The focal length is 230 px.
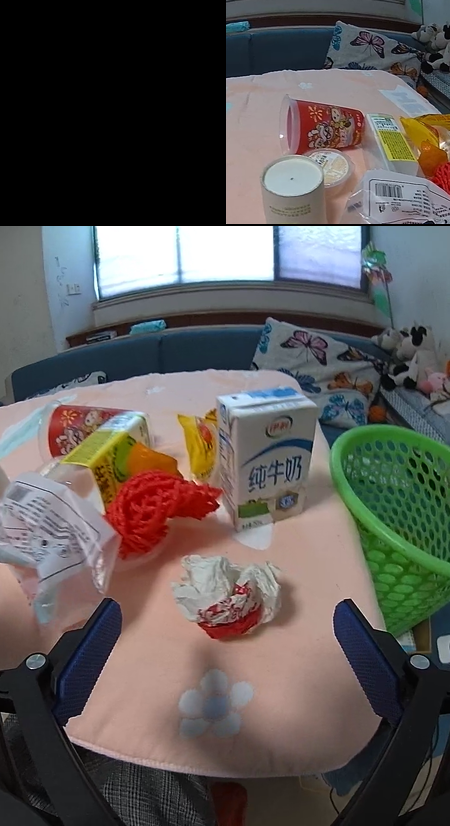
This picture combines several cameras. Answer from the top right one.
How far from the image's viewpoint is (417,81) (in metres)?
1.444

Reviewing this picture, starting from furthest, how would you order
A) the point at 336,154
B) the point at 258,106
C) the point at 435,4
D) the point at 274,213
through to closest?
1. the point at 435,4
2. the point at 258,106
3. the point at 336,154
4. the point at 274,213

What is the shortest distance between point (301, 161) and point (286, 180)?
2.6cm

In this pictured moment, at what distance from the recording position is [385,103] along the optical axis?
1.731 ft

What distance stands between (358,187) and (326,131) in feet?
0.416

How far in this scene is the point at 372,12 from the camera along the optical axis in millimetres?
2039

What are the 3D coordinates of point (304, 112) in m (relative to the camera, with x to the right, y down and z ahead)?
(-0.043, 0.000, 0.296)

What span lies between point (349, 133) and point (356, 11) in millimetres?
1951

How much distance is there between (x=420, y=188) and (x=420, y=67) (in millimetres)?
1376

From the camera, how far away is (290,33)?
1.314m

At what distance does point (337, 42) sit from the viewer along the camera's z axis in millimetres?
1327

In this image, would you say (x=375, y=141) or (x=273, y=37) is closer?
(x=375, y=141)

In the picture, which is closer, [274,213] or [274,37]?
[274,213]

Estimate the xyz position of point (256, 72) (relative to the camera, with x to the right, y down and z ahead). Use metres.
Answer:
(-0.482, -0.253, 1.329)

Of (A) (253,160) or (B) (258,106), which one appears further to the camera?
(B) (258,106)

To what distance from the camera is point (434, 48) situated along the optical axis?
4.693 feet

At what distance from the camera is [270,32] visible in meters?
1.292

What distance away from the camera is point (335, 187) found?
0.806 feet

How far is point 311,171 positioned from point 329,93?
37.1 centimetres

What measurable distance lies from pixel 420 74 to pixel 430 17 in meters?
0.571

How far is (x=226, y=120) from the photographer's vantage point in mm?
415

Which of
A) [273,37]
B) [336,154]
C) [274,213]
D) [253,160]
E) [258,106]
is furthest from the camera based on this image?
[273,37]

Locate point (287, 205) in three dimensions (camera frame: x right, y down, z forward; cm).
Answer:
(-3.8, 7.0, 16.1)
